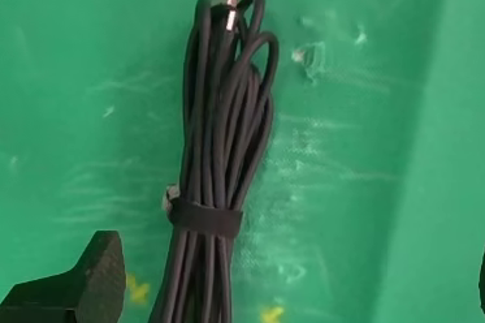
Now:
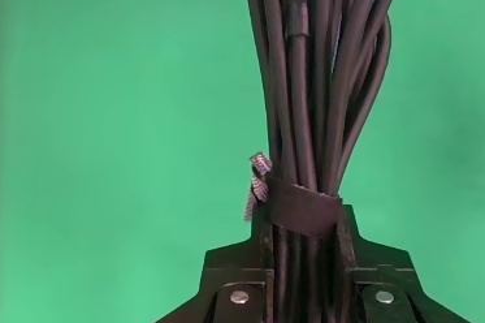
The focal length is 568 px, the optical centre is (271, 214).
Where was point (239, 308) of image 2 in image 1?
on the gripper
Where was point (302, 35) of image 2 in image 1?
moved
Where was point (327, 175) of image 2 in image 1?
moved
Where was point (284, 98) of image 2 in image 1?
moved
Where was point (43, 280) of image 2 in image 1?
out of view
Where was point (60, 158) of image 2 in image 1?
out of view
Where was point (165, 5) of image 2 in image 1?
out of view
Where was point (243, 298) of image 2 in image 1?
on the gripper
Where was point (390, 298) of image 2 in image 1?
on the gripper
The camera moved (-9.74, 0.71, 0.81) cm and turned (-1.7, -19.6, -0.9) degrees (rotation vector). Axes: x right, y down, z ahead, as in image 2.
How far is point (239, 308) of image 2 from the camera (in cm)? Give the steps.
In image 1: it moves with the camera, so can't triangulate
Depth by eye ≈ 11.7 cm
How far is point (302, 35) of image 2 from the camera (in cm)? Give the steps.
In image 1: it moved, so can't triangulate
Depth by eye ≈ 13.6 cm
